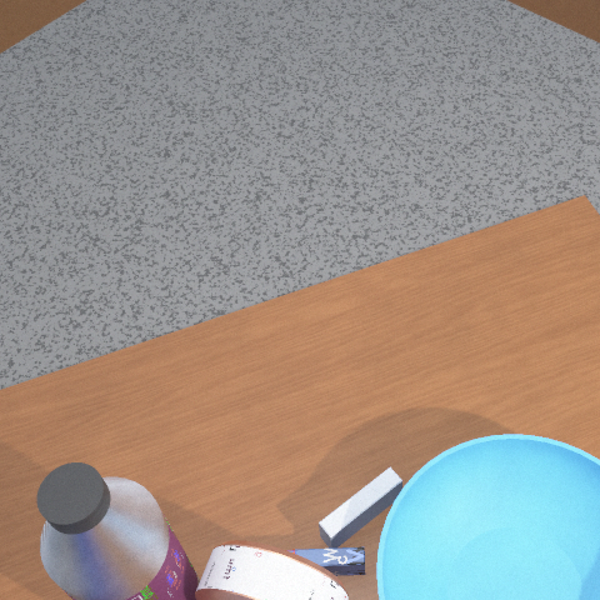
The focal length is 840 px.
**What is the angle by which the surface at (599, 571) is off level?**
approximately 28°

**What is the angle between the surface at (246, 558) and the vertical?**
approximately 72°

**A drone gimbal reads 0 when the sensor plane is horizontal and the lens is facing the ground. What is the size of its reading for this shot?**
approximately 35°

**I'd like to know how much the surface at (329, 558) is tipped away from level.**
approximately 1°

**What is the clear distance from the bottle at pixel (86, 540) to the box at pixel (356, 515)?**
approximately 0.081 m

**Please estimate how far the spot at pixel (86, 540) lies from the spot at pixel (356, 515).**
approximately 0.189 m

